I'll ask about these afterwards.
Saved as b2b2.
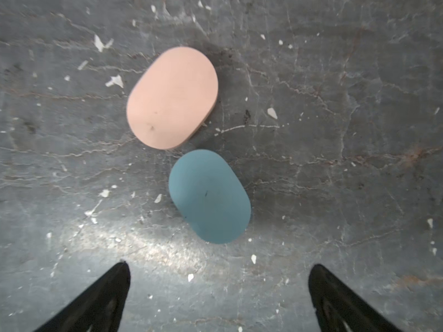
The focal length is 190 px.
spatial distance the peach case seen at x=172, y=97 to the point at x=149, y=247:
4.0 in
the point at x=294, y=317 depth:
6.0 in
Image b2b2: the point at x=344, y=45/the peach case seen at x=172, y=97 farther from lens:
the point at x=344, y=45
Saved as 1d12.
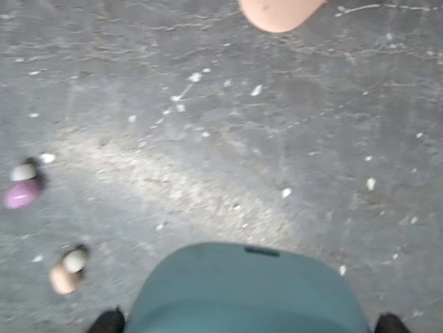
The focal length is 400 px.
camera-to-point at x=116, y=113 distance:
9.9 in
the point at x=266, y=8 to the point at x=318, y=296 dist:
5.5 in
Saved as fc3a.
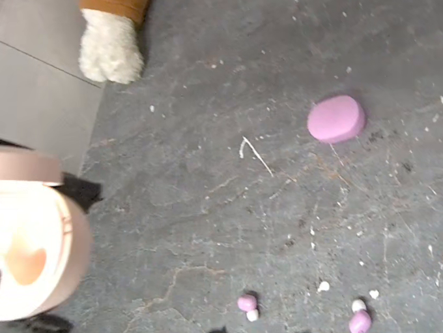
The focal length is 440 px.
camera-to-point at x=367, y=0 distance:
18.7 in
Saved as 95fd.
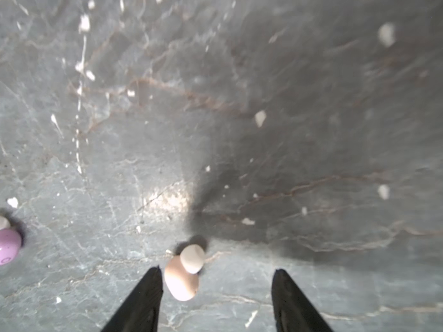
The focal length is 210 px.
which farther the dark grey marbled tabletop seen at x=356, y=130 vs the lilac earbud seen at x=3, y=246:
the lilac earbud
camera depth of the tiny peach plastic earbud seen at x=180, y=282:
4.4 in
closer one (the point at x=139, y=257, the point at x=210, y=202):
the point at x=210, y=202
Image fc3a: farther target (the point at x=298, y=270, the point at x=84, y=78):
the point at x=84, y=78
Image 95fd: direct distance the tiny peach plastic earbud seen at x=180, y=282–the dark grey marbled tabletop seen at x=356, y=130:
4.1 in
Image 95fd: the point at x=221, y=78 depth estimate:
3.4 in
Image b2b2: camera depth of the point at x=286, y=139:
5.5 in
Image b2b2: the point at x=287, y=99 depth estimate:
5.4 in
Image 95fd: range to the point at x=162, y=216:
4.5 in
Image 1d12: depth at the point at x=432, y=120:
8.4 in
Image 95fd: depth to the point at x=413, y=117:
3.1 in
